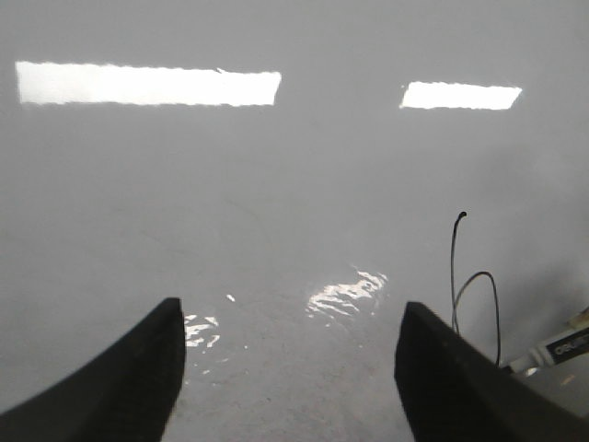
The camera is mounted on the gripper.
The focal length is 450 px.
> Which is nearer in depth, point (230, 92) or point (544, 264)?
point (230, 92)
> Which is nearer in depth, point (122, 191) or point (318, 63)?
point (122, 191)
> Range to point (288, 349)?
roughly 24.1 cm
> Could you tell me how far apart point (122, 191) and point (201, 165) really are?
roughly 4.2 cm
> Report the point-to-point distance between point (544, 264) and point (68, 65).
roughly 35.1 cm
